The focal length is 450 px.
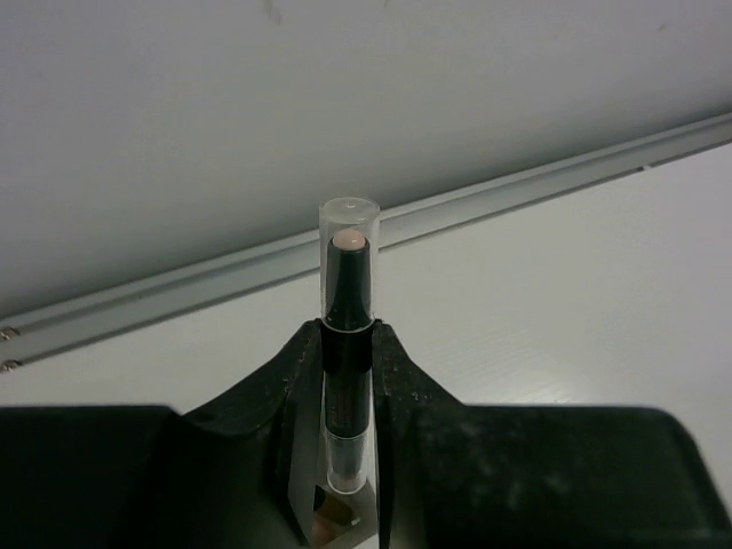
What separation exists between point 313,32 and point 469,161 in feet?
0.810

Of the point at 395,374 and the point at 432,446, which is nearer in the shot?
the point at 432,446

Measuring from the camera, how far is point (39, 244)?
0.336 metres

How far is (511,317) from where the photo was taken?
41.9 centimetres

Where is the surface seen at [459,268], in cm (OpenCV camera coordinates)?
(8.6, -0.7, 43.7)

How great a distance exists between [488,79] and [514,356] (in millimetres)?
247

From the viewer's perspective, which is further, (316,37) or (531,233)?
(531,233)

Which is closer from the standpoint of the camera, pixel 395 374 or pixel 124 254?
pixel 395 374

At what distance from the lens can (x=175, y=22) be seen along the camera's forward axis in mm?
251

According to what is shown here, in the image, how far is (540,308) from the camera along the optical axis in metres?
0.428

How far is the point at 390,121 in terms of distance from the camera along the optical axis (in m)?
0.387

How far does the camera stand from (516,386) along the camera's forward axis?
1.272 feet

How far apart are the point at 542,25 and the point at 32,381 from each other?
494mm

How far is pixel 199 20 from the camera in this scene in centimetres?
25.5

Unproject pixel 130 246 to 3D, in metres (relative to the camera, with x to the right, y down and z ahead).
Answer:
(-0.203, -0.024, 0.377)

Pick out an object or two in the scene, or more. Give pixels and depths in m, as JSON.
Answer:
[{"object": "grey wall", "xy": [343, 92], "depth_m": 0.341}, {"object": "white table", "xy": [595, 286], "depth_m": 0.448}, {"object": "pale rail", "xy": [515, 189], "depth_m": 0.510}, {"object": "dark makeup pencil", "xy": [348, 286], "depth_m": 0.134}]

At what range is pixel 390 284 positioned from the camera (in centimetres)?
41.8

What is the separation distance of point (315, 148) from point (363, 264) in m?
0.267
